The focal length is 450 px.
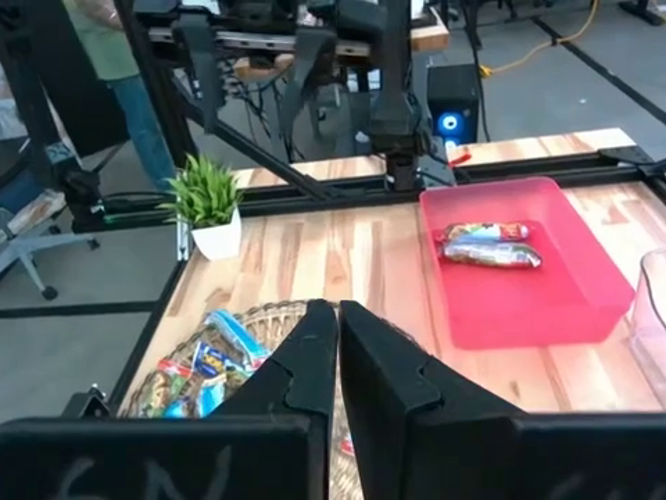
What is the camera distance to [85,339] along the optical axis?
1.757m

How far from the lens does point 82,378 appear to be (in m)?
1.595

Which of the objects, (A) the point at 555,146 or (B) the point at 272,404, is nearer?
(B) the point at 272,404

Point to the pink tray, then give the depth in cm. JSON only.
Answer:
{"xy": [582, 284], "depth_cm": 56.9}

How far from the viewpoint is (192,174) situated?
0.647 meters

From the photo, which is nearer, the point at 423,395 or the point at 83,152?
the point at 423,395

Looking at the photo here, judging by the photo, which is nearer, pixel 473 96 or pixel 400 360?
pixel 400 360

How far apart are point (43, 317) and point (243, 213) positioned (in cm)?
160.0

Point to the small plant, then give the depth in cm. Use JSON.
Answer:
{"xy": [207, 197], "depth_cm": 64.5}

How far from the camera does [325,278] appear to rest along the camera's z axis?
0.650 meters

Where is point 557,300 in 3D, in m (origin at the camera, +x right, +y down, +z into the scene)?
(0.268, 0.061, 0.561)

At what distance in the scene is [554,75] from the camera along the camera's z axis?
3.297 metres

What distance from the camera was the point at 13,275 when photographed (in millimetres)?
2173

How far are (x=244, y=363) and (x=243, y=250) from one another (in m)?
0.255

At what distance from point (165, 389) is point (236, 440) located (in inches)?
20.63

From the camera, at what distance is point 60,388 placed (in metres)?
1.572

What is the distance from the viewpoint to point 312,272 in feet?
2.173

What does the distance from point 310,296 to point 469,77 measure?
1870 millimetres

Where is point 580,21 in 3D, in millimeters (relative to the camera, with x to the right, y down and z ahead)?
(2216, -2049, 4168)
